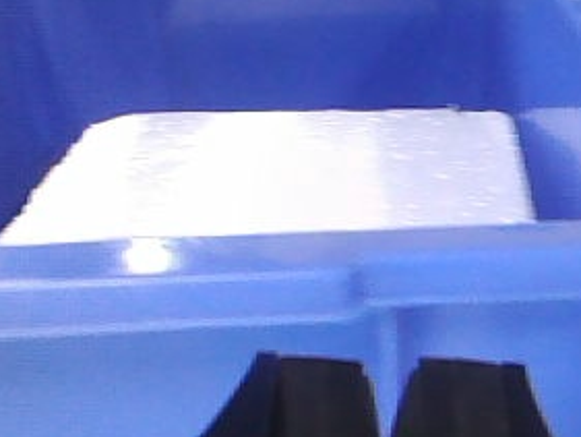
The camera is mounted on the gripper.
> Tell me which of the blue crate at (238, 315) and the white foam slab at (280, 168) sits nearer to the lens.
blue crate
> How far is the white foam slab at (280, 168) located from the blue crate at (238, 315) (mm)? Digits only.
283
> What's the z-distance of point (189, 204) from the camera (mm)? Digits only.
498
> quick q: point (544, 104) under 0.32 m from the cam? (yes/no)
No.
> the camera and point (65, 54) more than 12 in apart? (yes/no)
Yes.
